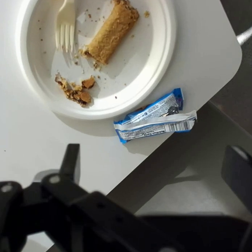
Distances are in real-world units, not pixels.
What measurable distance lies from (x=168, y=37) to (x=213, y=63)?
12.2cm

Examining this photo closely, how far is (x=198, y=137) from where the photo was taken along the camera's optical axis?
71.5 centimetres

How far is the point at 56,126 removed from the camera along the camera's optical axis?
0.400 meters

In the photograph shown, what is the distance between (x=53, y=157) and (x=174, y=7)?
0.290 meters

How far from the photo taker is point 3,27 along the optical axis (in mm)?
307

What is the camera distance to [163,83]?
1.448ft

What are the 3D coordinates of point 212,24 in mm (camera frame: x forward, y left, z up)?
(428, -133, 158)

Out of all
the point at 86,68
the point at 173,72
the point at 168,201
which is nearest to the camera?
the point at 86,68

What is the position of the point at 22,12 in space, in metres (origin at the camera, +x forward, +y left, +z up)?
(0.308, 0.124, 0.136)

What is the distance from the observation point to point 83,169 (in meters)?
0.465

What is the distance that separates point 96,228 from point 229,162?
10.2 centimetres

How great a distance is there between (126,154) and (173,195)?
25.6 cm

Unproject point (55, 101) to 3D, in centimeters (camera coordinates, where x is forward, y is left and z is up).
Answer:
(36.3, 9.9, 3.4)

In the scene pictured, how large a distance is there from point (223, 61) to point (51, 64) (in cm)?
29.5

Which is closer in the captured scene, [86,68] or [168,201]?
[86,68]

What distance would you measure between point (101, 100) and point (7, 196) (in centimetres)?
31.5

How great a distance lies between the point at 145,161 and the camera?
0.748 meters

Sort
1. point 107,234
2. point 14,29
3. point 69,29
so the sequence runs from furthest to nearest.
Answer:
point 69,29 → point 14,29 → point 107,234

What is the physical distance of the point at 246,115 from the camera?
1.751 metres

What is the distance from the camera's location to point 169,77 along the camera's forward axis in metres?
0.441

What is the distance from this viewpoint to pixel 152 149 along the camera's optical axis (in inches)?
20.00

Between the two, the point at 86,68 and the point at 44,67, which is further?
the point at 86,68

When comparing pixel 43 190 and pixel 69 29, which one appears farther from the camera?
pixel 69 29
